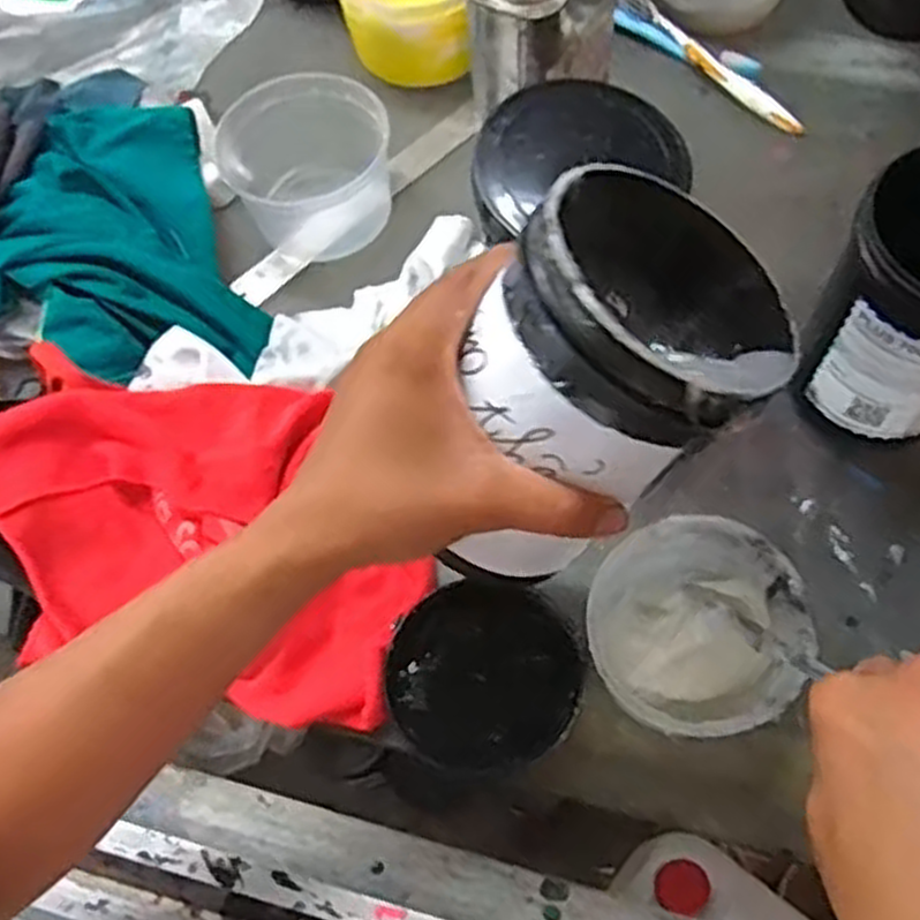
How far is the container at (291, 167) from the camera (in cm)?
61.7
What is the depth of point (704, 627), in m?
0.472
